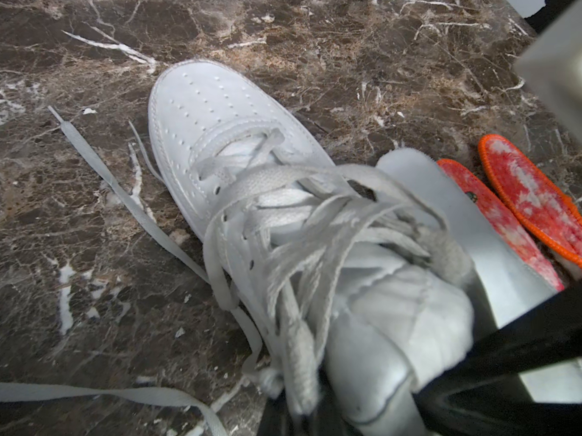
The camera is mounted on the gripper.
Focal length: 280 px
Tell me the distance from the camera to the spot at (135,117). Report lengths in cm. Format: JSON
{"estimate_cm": 23.3}
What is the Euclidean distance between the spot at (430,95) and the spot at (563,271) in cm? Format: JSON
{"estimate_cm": 21.8}
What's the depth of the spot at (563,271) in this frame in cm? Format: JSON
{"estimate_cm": 27.1}
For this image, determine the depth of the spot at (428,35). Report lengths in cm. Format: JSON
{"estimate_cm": 38.8}
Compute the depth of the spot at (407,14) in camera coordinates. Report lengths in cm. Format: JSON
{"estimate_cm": 39.8}
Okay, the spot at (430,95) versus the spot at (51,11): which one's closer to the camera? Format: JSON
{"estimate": "spot at (51,11)"}
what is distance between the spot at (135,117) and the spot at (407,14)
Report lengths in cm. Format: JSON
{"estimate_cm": 38.1}
